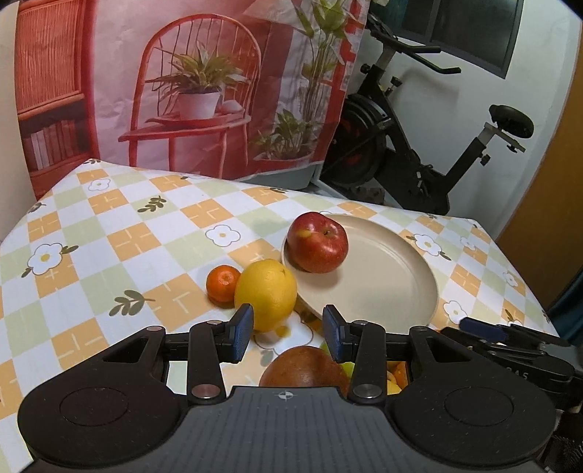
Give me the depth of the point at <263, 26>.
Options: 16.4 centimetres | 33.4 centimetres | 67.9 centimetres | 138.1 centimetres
67.9 centimetres
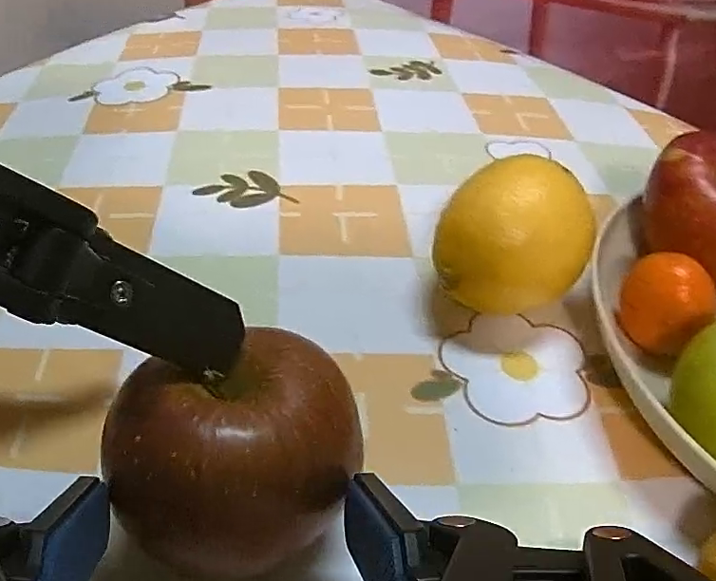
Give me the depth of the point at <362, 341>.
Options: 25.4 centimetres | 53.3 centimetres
25.4 centimetres
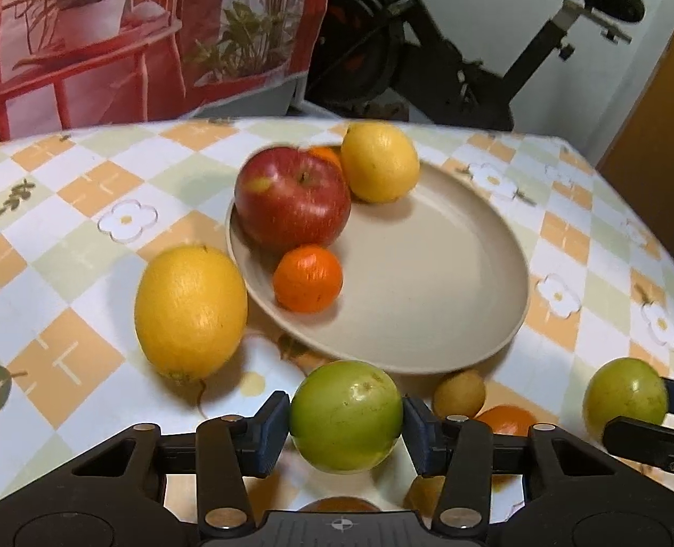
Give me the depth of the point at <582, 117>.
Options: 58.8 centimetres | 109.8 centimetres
109.8 centimetres
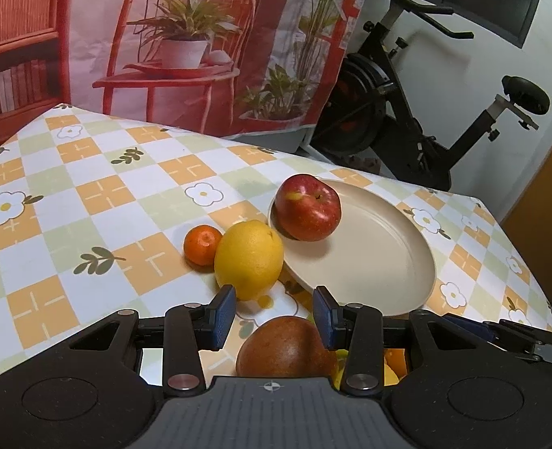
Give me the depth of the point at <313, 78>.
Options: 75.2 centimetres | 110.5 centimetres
110.5 centimetres
